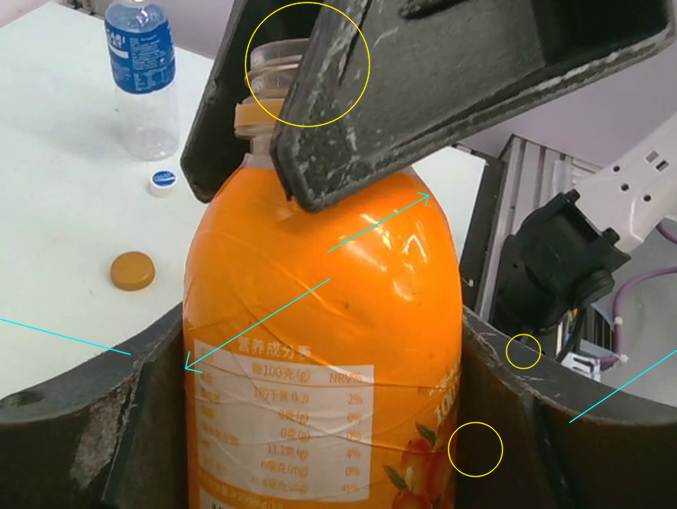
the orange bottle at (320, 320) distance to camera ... 8.6 cm
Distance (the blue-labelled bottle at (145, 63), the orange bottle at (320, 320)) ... 49.5 cm
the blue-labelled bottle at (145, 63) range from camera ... 49.9 cm
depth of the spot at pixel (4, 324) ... 43.9 cm
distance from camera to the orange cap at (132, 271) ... 48.6 cm
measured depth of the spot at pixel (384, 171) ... 8.7 cm
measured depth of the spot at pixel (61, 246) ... 49.8 cm
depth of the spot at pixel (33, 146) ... 57.6 cm
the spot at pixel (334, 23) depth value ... 7.9 cm
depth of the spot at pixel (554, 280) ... 44.9 cm
